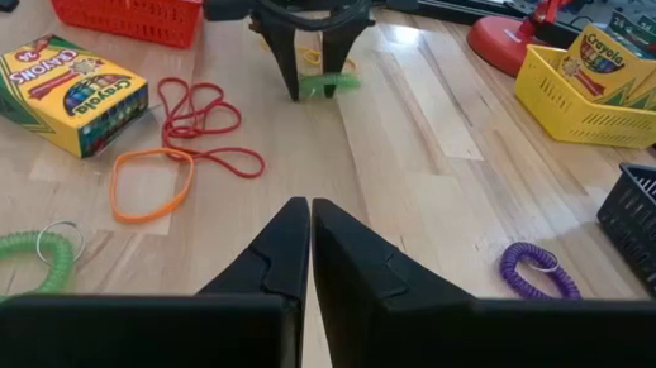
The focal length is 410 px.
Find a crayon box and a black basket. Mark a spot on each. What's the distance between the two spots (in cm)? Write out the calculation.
Crayon box: at (61, 91), depth ≈ 28.2 cm
Black basket: at (641, 214), depth ≈ 30.6 cm
Gap in the image plane ≈ 43.2 cm
Depth gap = 30.6 - 28.2 = 2.4 cm
Straight-line distance = √(gap in the image plane² + depth gap²) = √(43.2² + 2.4²) = 43.3 cm
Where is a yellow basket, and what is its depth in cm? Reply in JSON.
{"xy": [585, 122], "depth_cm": 40.6}
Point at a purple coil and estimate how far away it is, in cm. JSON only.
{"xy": [521, 249], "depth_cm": 29.5}
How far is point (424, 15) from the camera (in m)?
0.618
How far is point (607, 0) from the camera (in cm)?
328.7
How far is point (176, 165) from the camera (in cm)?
29.4
